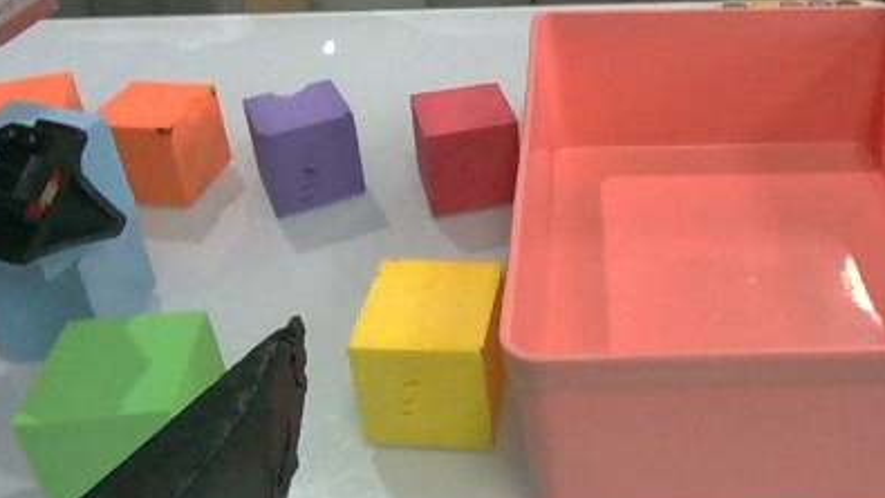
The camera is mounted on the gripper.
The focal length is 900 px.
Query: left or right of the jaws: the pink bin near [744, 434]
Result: right
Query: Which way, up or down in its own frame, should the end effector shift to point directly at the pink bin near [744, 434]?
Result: down
